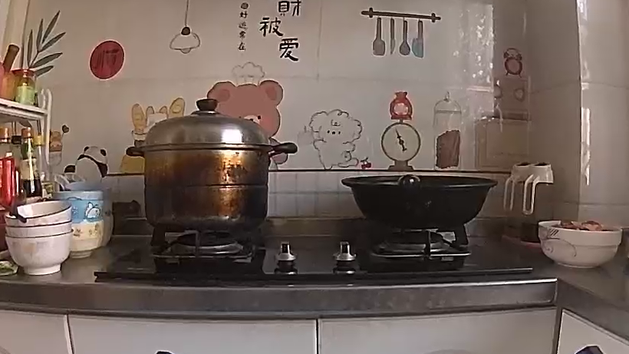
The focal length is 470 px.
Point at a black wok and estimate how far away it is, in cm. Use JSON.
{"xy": [415, 201], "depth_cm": 85.2}
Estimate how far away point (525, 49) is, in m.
1.251
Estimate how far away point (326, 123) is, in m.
1.173
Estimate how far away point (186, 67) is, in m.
1.088
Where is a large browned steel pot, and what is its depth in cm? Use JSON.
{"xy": [206, 163], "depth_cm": 78.3}
